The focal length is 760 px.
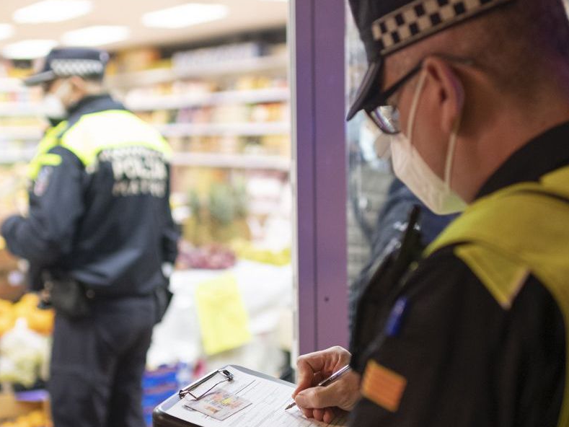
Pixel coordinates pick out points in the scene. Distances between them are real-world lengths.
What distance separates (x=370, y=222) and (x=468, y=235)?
1.35m

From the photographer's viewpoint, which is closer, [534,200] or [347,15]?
[534,200]

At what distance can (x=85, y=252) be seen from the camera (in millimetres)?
2993

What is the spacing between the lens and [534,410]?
0.71m

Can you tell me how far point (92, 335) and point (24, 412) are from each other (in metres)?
0.89

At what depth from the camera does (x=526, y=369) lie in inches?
27.8

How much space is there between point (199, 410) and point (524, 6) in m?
0.72

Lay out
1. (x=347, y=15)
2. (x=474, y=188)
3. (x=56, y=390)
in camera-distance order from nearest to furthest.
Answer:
(x=474, y=188) < (x=347, y=15) < (x=56, y=390)

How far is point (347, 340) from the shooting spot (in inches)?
77.2

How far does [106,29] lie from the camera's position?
8.68 meters

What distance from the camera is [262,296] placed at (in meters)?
4.07

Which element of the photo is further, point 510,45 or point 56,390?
point 56,390

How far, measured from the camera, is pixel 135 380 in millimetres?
3245

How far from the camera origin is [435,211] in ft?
3.51

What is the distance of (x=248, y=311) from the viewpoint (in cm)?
402

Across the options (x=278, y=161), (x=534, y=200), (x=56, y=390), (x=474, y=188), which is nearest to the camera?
(x=534, y=200)

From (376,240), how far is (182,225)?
3.87 meters

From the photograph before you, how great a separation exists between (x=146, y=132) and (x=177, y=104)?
237 inches

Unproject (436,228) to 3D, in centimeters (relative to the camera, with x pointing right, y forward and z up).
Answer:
(41, 207, -4)

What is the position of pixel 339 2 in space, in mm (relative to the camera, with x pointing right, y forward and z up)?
(133, 1849, 512)

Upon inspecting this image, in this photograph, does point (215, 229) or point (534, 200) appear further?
point (215, 229)

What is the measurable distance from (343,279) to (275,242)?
9.80ft

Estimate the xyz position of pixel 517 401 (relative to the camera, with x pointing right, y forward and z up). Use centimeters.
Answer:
(22, 71, -17)
